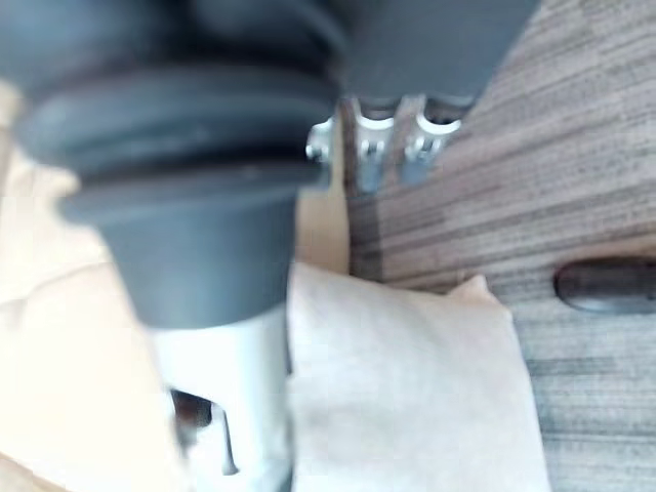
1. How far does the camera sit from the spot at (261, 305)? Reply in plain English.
From the viewpoint of this photo, the spot at (261, 305) is 6.4 centimeters away.
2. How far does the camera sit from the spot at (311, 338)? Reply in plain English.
From the viewpoint of this photo, the spot at (311, 338) is 22.0 centimeters away.
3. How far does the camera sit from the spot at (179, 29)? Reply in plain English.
From the viewpoint of this photo, the spot at (179, 29) is 4.2 centimeters away.
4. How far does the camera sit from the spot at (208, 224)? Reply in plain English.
From the viewpoint of this photo, the spot at (208, 224) is 5.4 centimeters away.
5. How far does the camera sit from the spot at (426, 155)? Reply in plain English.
From the viewpoint of this photo, the spot at (426, 155) is 14.5 centimeters away.
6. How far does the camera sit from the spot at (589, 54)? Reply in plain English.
From the viewpoint of this photo, the spot at (589, 54) is 44.0 centimeters away.
